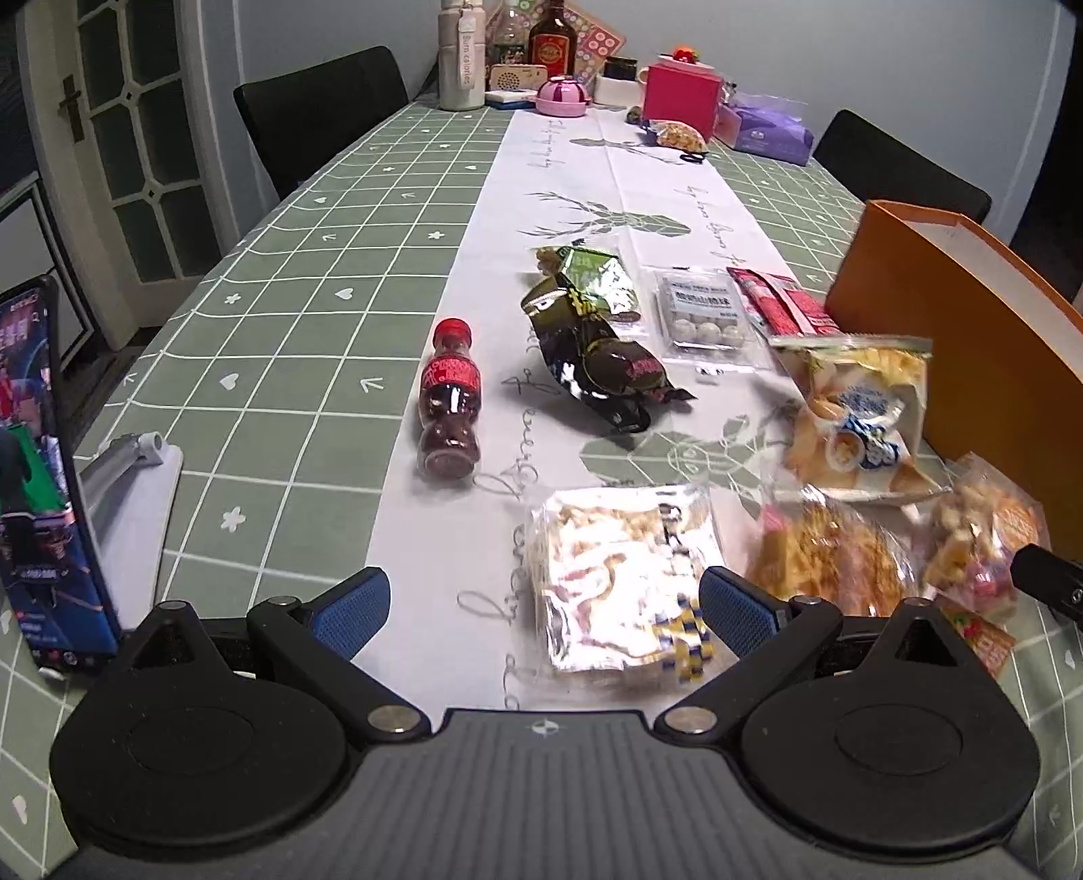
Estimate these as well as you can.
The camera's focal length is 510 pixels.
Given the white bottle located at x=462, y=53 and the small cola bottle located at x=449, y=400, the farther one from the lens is the white bottle.
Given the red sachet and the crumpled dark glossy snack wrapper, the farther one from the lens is the red sachet.
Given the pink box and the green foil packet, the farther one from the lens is the pink box.
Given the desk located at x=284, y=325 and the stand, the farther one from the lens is the desk.
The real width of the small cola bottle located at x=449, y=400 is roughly 1.2 inches.
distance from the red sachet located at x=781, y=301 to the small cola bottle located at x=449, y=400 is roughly 10.0 inches
